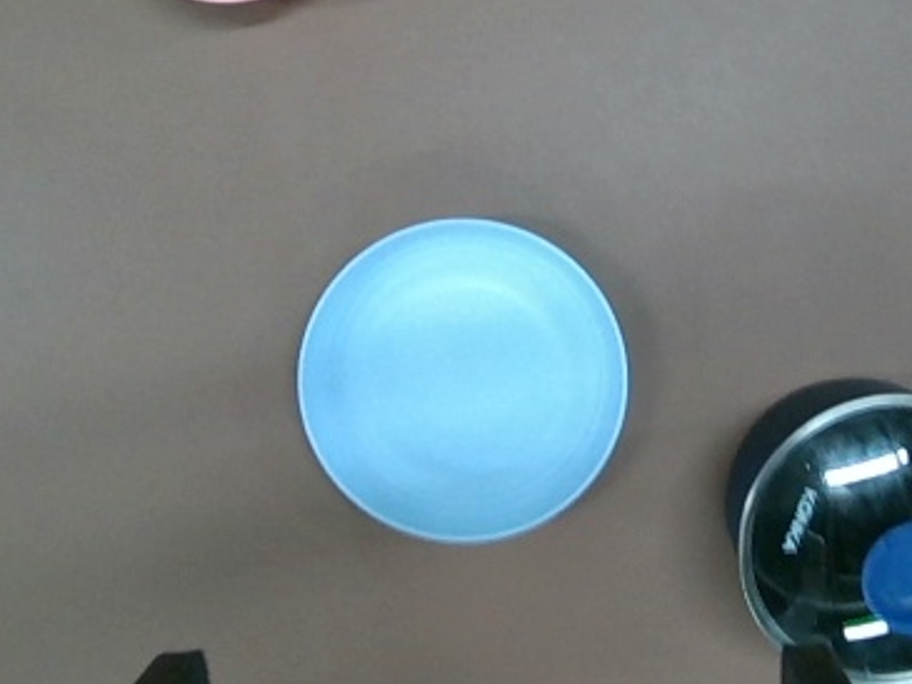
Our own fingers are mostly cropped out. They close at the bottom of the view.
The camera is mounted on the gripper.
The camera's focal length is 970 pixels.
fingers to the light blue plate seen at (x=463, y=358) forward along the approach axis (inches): 17.6
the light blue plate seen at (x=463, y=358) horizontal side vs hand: left
